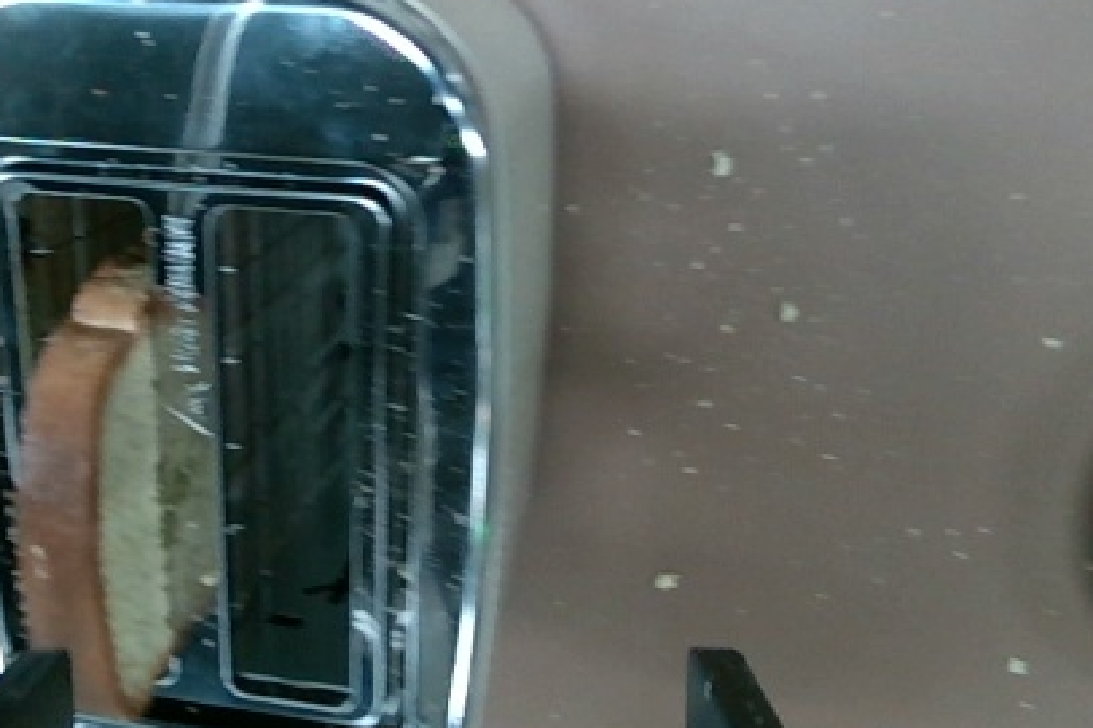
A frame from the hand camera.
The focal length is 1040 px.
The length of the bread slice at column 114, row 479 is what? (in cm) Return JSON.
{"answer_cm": 11.0}
